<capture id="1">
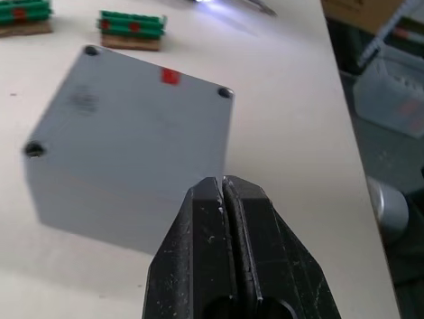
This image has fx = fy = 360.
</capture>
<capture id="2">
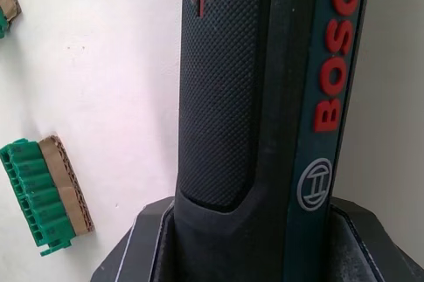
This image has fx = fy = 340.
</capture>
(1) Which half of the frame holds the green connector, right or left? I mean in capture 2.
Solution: left
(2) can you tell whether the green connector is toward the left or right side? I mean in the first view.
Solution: left
